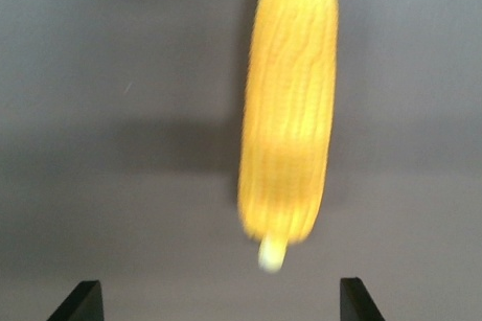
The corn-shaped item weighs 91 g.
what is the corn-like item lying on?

It's on a plain grey surface.

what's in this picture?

A blurry yellow corn-cob-like object with a pale tip on a plain grey surface, with two dark gripper tips at the bottom edge.

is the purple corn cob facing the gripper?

The corn-like object isn't purple, it's yellow, and one end does point toward the gripper side.

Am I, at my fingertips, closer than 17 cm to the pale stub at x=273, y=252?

Yes

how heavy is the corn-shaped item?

It weighs 91 g.

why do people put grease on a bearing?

Grease cuts friction and wear between the moving parts.

